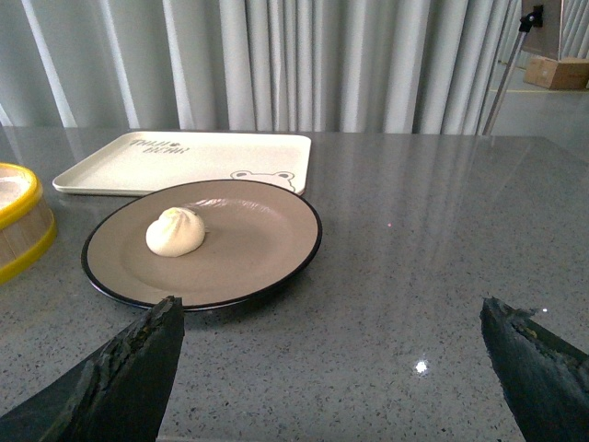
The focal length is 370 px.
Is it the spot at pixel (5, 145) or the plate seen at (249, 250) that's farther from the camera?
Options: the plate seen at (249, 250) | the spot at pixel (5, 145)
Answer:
the spot at pixel (5, 145)
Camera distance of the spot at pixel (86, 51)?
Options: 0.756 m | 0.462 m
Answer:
0.756 m
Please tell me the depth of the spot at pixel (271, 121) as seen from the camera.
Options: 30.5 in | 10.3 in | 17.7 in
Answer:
30.5 in
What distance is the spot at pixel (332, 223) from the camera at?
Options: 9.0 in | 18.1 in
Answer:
18.1 in
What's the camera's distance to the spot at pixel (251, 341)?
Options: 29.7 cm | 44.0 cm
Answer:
29.7 cm
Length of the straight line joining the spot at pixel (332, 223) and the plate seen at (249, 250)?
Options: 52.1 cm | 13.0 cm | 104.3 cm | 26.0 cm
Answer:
13.0 cm
